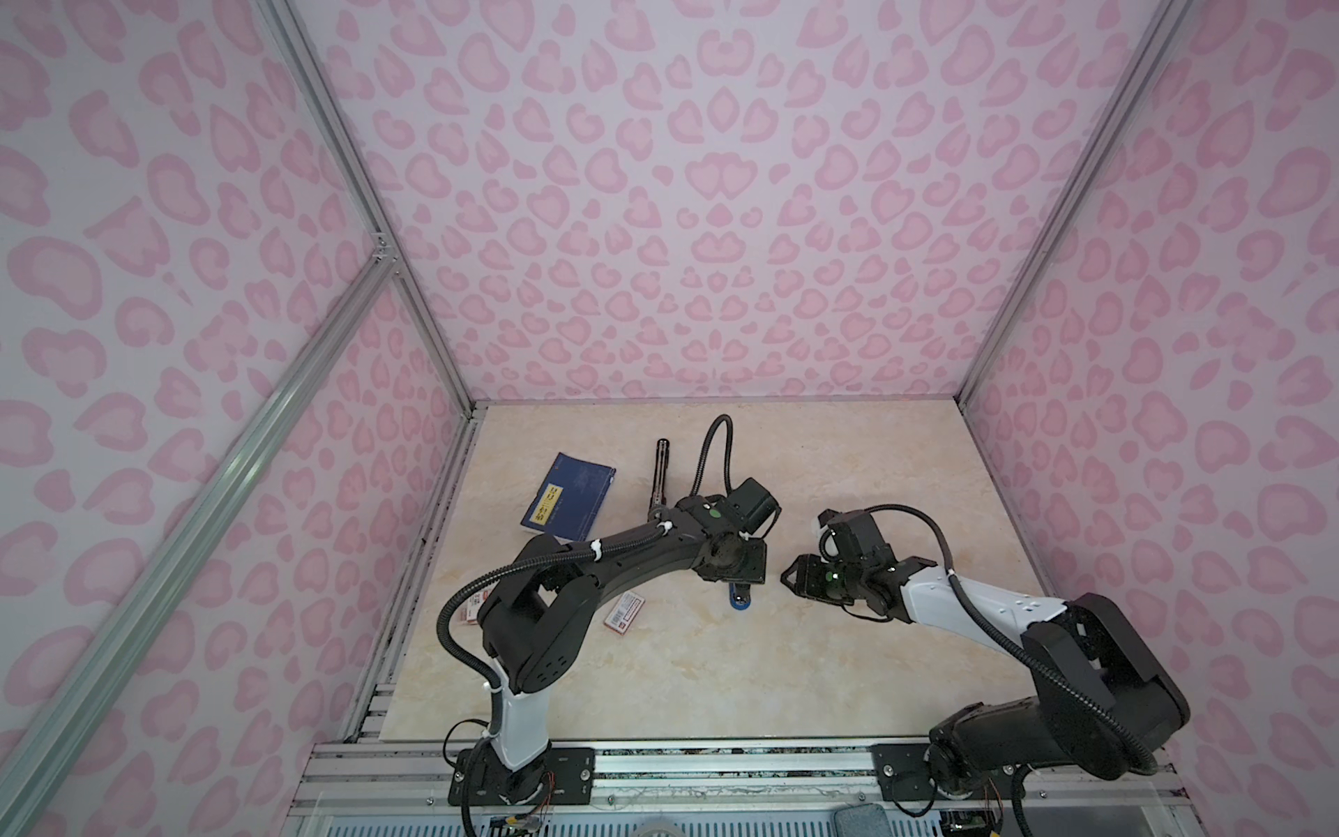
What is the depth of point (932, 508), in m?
1.050
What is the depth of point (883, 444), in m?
1.157
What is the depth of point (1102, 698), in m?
0.436
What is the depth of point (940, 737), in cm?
67.3
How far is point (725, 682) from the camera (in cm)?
83.4
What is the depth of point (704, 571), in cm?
80.8
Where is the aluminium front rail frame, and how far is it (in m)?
(717, 785), 0.743 m
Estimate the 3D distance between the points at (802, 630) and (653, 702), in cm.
27.4
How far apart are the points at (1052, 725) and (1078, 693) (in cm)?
7.8
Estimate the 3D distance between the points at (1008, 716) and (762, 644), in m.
0.385
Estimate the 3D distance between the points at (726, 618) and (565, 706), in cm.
29.3
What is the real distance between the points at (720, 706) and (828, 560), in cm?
28.5
